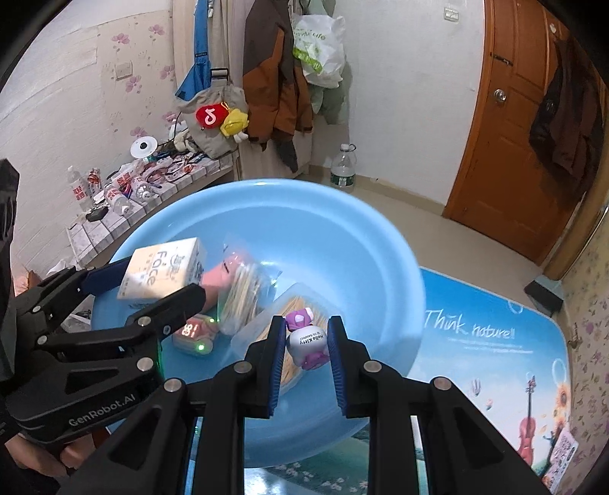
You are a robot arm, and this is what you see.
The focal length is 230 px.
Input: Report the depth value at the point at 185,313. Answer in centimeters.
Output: ~11.7cm
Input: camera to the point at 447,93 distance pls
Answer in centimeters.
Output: ~85.4cm
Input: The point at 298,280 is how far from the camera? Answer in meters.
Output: ~0.263m
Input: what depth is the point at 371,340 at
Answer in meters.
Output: ~0.153m
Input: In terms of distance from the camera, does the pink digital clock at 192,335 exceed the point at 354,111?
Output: no
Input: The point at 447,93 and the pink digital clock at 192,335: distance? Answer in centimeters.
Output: ~148.9cm
